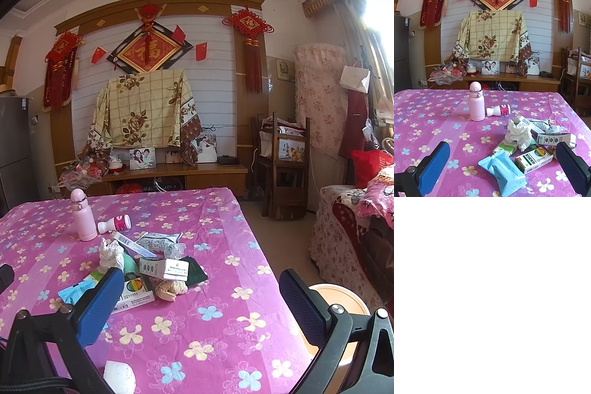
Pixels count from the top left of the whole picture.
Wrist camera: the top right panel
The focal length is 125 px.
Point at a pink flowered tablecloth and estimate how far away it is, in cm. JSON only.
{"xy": [400, 121], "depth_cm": 49.1}
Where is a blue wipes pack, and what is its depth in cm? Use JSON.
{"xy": [502, 172], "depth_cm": 27.1}
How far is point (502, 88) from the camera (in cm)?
165.2
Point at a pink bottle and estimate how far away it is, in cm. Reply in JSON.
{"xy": [476, 104], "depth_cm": 50.9}
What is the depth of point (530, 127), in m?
0.368
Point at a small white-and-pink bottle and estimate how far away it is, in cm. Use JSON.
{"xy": [499, 110], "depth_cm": 56.6}
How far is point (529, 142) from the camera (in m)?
0.357
